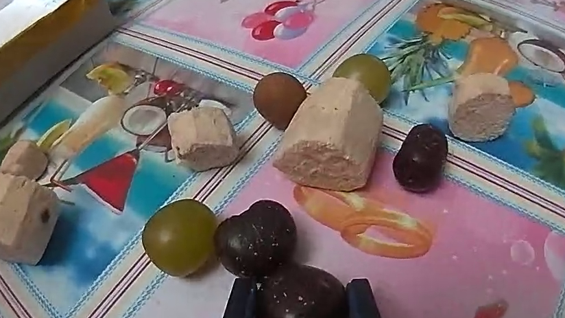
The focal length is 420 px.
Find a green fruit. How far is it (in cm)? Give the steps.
Location: (178, 237)
Opposite edges: (177, 277), (181, 199)
Span in pixels = √((181 - 177)² + (277 - 199)²) = 78 px
Actual span ≈ 2.5 cm
Depth = focal length · actual span / span in pixels = 420 · 2.5 / 78 = 13.5 cm
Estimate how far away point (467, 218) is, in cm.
14.5
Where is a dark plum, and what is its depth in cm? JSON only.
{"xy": [297, 299], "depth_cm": 11.0}
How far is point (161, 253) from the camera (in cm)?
12.9
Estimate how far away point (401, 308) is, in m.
0.128
